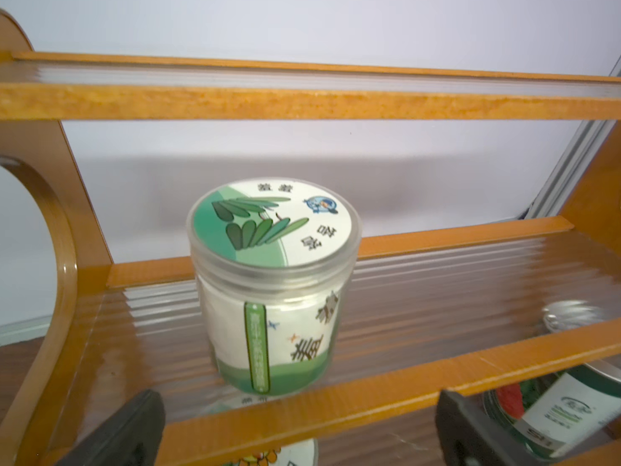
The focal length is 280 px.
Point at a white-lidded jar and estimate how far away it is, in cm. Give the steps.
Location: (273, 231)
Edge pixels: (199, 298), (350, 272)
Size in pixels = sqrt((350 - 199)**2 + (298 - 272)**2) = 153 px
Actual size ~ 7.0 cm
Depth = focal length * actual size / size in pixels = 280 * 7.0 / 153 = 12.8 cm
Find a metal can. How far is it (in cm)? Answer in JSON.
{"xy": [554, 408], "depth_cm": 22.8}
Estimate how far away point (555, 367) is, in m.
0.178
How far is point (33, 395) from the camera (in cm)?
12.9
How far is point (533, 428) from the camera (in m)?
0.247
